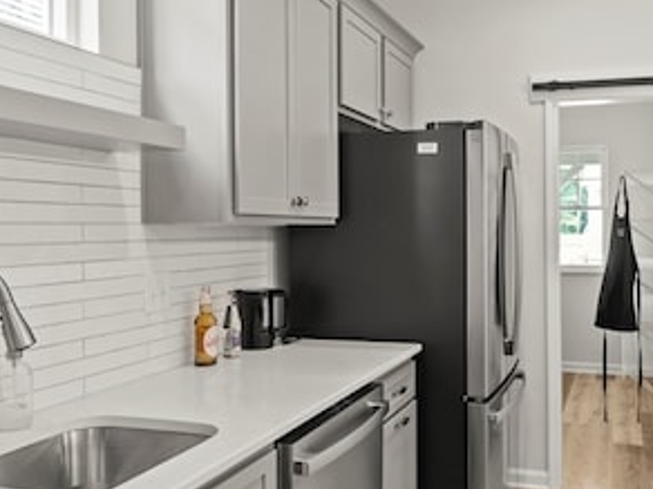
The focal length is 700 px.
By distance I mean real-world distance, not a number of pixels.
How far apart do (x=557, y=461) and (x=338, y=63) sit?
2329 mm

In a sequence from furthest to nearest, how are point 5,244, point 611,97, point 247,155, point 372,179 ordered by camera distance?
1. point 611,97
2. point 372,179
3. point 247,155
4. point 5,244

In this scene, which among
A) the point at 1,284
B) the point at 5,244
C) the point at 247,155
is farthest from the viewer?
the point at 247,155

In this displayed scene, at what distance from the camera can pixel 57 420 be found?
6.11 feet

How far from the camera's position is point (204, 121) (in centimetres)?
221

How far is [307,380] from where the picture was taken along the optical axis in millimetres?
2159

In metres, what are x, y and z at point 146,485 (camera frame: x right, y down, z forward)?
(-0.31, 0.43, 1.34)

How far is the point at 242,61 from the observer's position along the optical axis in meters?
2.23

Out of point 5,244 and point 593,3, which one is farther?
point 593,3

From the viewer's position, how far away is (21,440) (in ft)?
5.66

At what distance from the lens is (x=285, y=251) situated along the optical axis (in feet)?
10.3

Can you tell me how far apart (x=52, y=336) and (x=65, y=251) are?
23 centimetres

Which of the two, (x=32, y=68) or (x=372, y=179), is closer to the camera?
(x=32, y=68)

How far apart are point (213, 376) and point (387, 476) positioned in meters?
0.70

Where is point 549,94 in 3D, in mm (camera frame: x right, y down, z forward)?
(1184, -797, 3536)

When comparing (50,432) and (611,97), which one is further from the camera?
(611,97)

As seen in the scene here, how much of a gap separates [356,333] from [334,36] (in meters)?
1.20

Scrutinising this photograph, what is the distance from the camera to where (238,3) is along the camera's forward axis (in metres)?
2.20

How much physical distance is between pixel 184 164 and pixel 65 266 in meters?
0.45

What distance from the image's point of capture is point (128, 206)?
89.3 inches

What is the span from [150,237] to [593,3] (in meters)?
2.57

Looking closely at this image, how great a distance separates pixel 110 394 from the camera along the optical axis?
83.4 inches

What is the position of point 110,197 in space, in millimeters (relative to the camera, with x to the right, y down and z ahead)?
(-619, -142, 2200)
